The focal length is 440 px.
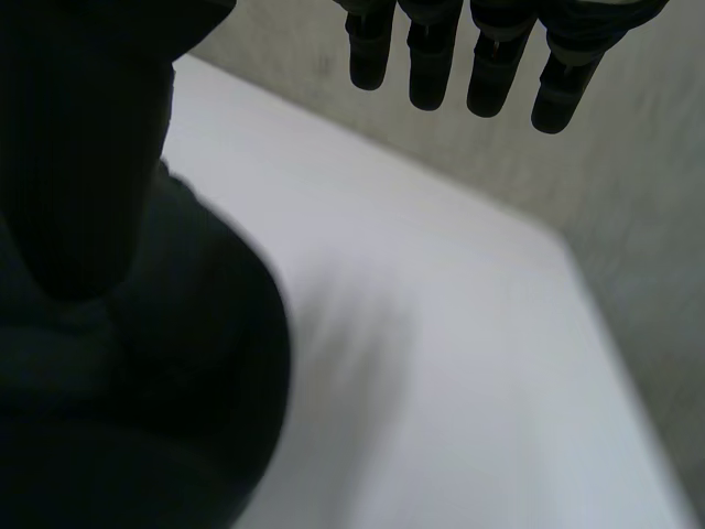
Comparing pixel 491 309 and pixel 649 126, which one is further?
pixel 649 126

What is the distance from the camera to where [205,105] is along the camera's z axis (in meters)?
0.536

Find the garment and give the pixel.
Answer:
[166,365]

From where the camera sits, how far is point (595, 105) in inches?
23.00

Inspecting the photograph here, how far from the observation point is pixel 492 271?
1.627 feet

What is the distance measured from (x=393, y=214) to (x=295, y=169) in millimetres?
125

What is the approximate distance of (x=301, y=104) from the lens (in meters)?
0.666

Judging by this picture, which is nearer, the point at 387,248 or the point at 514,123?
the point at 387,248

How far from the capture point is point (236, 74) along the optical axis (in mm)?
662

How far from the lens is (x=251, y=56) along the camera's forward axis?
25.49 inches

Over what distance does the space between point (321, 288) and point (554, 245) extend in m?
0.451

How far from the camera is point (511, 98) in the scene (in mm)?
602

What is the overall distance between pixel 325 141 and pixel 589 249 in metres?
0.451

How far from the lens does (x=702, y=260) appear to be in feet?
2.158

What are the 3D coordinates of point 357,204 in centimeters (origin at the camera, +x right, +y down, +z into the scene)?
(1.0, -6.3, 49.0)

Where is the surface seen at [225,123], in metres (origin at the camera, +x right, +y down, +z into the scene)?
(-0.147, -0.163, 0.516)

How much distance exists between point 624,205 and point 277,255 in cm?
55.4
